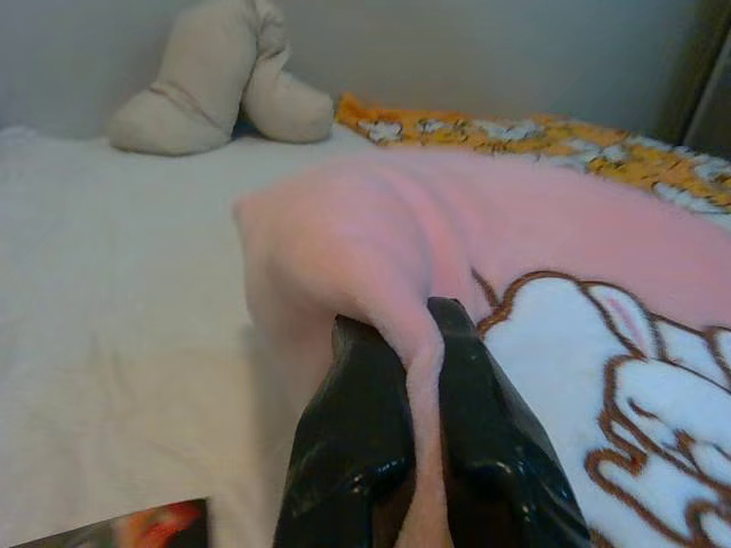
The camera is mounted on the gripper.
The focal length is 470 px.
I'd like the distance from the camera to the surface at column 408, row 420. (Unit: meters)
Maybe 0.061m.
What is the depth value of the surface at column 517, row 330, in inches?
Somewhere near 4.8in.
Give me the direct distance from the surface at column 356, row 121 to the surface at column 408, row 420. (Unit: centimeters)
Approximately 120.4cm.
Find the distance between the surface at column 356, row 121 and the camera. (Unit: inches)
The depth is 46.9in.
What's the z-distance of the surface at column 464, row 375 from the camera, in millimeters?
I'd estimate 66mm.
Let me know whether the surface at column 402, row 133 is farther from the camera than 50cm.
yes
